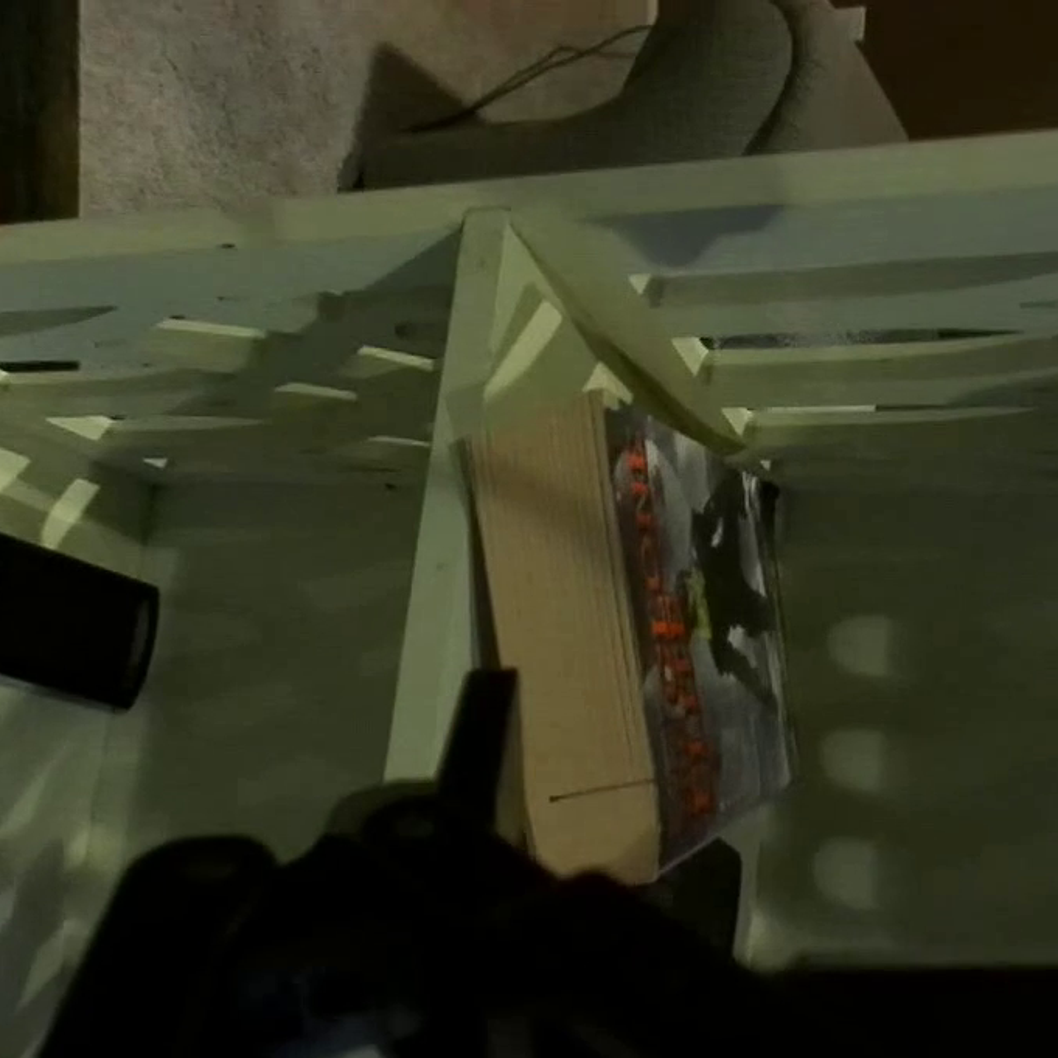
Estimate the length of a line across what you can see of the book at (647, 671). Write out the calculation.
True span: about 10.3 cm
Opposite edges: (608, 401), (675, 862)
Span in pixels = sqrt((675 - 608)^2 + (862 - 401)^2) = 466 px
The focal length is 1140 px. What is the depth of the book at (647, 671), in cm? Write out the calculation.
Depth = focal length * true span / span in pixels = 1140 * 10.3 / 466 = 25.2 cm
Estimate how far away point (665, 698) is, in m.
0.258
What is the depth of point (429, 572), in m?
0.262
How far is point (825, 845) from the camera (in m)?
0.434
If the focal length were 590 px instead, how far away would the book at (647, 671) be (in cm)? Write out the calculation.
Depth = focal length * true span / span in pixels = 590 * 10.3 / 466 = 13.0 cm
